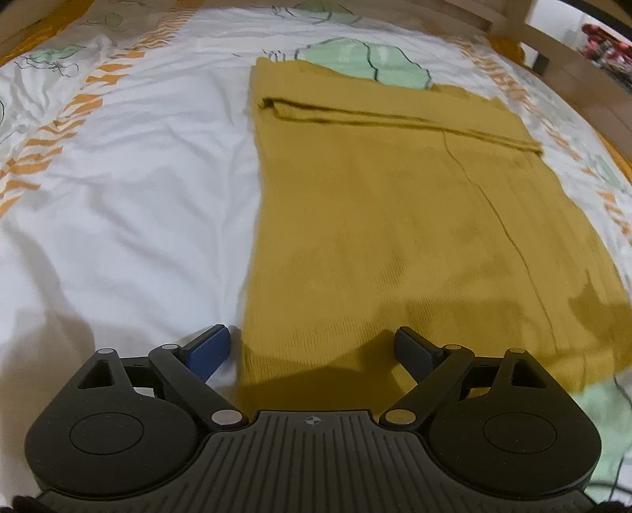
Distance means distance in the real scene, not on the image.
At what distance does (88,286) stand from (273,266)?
10.3cm

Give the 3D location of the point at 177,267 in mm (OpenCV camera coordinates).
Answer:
(-72, 2, 144)

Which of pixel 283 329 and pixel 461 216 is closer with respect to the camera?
pixel 283 329

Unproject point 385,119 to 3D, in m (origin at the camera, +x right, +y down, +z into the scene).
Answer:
(0.073, -0.147, 0.265)

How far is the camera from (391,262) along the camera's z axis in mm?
169

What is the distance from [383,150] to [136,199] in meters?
0.203

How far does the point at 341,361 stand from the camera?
0.436 feet

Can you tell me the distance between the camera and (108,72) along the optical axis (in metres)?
0.302

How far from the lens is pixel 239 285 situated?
0.147m

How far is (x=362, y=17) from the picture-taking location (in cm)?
63.9

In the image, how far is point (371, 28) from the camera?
582 millimetres

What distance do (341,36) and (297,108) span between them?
374mm

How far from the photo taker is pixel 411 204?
0.203 metres

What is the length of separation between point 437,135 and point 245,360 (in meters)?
0.283

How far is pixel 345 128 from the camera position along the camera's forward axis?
9.93 inches

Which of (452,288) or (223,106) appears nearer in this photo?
(452,288)

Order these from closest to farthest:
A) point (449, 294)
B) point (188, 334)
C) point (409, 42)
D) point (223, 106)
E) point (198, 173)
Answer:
1. point (188, 334)
2. point (449, 294)
3. point (198, 173)
4. point (223, 106)
5. point (409, 42)

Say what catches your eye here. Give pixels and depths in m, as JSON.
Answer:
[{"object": "mustard-yellow knitted garment", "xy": [395, 217], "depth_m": 0.192}]
